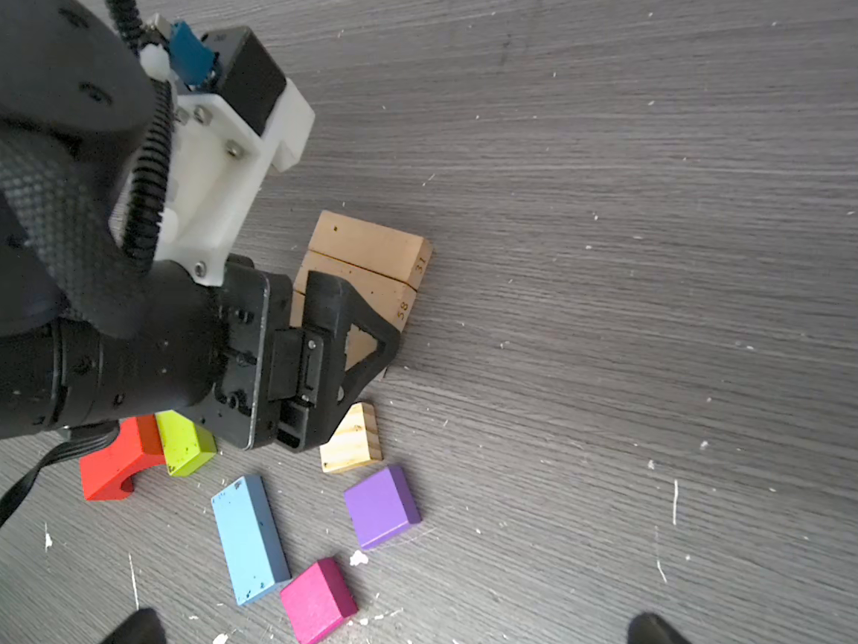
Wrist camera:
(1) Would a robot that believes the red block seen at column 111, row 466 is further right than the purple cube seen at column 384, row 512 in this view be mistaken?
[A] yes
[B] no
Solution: A
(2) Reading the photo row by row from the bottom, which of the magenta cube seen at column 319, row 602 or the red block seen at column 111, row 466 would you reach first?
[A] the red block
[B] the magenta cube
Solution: B
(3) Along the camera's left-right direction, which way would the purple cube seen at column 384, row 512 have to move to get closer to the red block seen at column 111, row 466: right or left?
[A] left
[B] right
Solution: A
